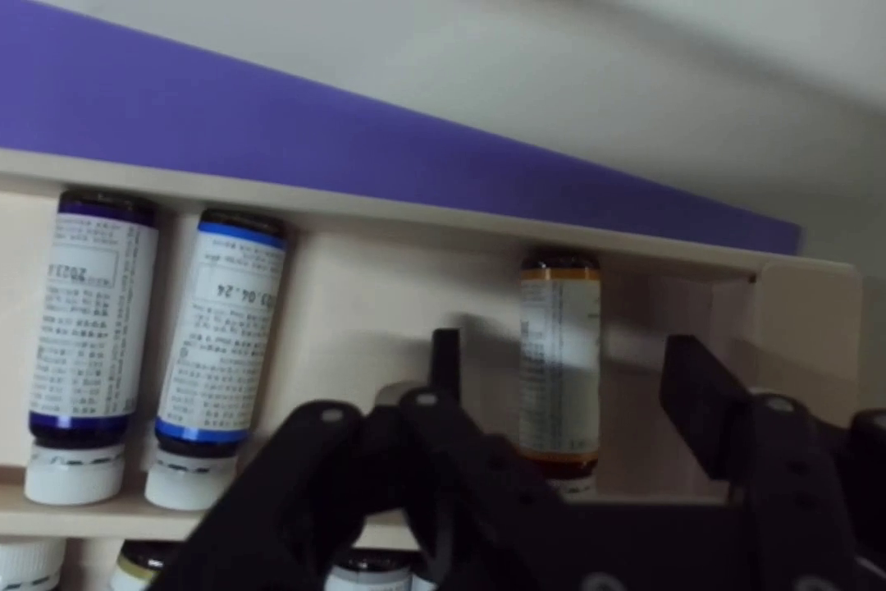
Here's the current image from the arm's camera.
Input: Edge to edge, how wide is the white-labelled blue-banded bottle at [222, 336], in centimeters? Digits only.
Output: 2.4
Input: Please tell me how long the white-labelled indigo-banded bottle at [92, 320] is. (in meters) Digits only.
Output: 0.080
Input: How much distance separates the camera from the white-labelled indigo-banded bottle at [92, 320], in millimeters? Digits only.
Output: 153
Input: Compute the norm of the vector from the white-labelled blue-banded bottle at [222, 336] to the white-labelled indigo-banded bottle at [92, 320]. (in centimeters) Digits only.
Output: 3.1
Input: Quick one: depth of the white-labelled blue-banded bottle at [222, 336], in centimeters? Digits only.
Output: 16.1
